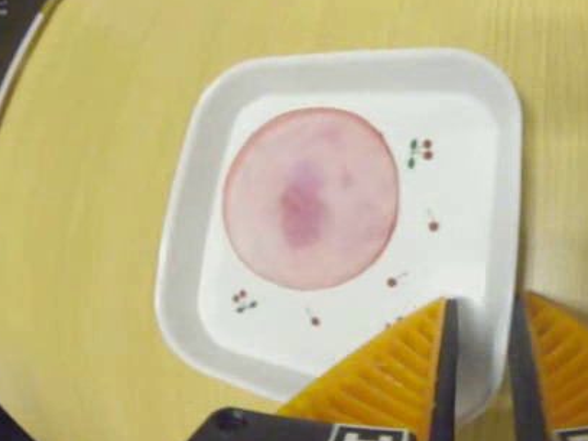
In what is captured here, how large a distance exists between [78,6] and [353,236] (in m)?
0.407

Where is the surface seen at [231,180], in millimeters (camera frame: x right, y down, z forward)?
(-30, -20, 219)

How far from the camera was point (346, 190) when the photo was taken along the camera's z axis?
186mm

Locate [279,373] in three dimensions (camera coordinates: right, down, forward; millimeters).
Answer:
(-11, 73, 187)

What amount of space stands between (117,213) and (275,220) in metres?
0.127

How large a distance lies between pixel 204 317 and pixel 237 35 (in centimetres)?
17.1

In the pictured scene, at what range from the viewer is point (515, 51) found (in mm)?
160

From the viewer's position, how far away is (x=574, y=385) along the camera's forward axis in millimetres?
91

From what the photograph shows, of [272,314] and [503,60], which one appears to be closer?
[503,60]

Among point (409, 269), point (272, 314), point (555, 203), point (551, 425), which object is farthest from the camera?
point (272, 314)

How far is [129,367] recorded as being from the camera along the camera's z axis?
25.4 cm

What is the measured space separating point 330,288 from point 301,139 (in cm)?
7.3

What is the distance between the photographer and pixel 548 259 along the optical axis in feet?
0.471

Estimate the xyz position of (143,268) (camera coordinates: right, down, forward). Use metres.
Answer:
(-0.087, 0.033, 0.254)

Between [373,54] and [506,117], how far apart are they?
0.209ft

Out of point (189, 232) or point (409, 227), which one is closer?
point (409, 227)

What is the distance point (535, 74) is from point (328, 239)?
0.112m

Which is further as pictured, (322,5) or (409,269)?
(322,5)

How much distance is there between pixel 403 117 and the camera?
7.06 inches

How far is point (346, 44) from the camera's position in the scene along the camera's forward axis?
8.10 inches

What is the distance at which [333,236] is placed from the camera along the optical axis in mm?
187

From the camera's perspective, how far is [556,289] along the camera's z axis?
0.140 m

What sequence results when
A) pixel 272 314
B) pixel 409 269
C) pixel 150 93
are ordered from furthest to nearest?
pixel 150 93 → pixel 272 314 → pixel 409 269
